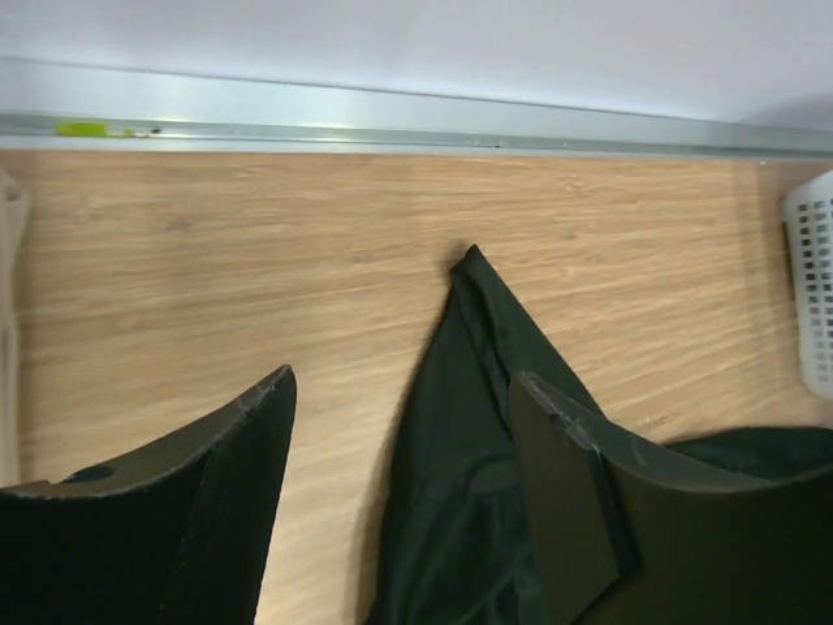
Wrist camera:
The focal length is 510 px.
From the wrist camera, does the black cloth at (456, 547) show up left or right of the gripper?
right
